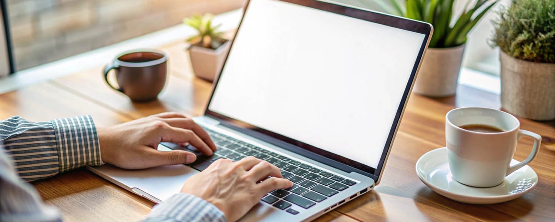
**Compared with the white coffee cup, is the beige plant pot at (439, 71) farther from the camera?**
Yes

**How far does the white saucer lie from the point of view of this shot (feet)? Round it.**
Estimated at 4 feet.

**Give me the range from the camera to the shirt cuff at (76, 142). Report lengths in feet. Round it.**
4 feet from the camera.

